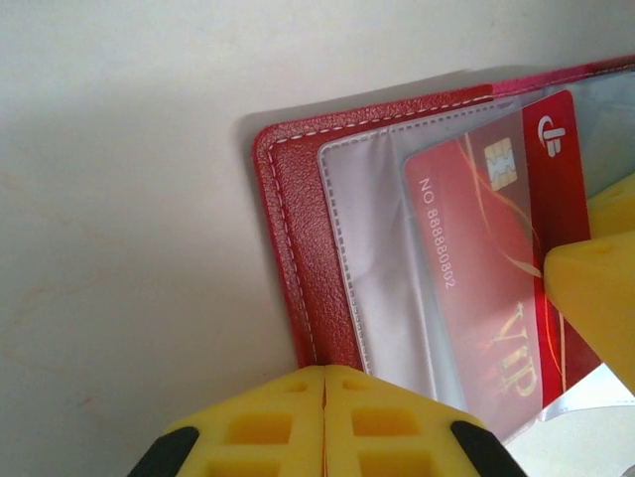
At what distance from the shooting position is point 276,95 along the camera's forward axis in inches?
3.00

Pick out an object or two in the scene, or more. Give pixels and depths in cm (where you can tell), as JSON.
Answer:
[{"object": "red card", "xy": [476, 258], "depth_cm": 10.0}, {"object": "clear sleeve", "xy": [367, 229]}, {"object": "wallet", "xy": [299, 229], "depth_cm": 8.2}]

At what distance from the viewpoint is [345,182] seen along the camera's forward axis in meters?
0.08

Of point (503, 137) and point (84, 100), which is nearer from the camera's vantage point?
point (84, 100)

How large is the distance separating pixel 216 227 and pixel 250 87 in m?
0.03

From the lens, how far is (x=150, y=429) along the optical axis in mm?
79

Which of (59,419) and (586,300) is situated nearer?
(59,419)

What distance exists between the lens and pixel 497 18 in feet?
0.31

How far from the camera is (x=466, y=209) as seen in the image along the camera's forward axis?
0.314ft

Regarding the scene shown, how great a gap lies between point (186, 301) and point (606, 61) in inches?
5.25

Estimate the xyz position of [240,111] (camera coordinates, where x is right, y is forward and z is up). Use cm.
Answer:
(-1.5, 7.4, 2.4)

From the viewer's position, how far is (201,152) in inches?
2.86

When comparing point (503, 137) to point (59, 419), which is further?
point (503, 137)

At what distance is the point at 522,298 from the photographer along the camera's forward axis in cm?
10.8

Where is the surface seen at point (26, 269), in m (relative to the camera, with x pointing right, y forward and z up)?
(-0.049, 0.065, -0.005)

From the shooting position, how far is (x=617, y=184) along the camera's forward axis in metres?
0.12

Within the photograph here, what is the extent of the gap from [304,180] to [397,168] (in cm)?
2.2

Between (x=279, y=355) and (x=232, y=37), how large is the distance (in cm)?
6.6
